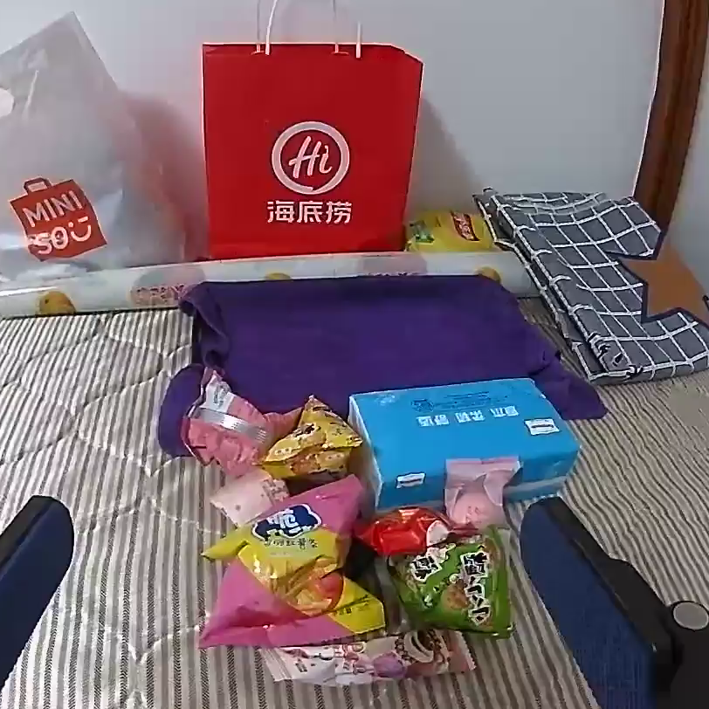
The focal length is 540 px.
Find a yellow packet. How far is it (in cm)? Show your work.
Pixel: (311, 445)
Endpoints: (292, 482), (343, 420)
Size in the image = √((343 − 292)² + (482 − 420)²) = 80 px
True size ≈ 5.3 cm
Depth = focal length × true size / size in the image = 540 × 5.3 / 80 = 35.8 cm
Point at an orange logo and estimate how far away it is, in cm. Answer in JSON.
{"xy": [60, 222], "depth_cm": 53.1}
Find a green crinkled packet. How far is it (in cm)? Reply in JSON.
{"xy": [457, 581], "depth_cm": 25.9}
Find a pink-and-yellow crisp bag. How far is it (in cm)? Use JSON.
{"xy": [299, 570], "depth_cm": 26.6}
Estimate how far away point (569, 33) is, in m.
0.586
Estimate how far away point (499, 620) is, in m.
0.267
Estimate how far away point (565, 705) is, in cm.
23.8
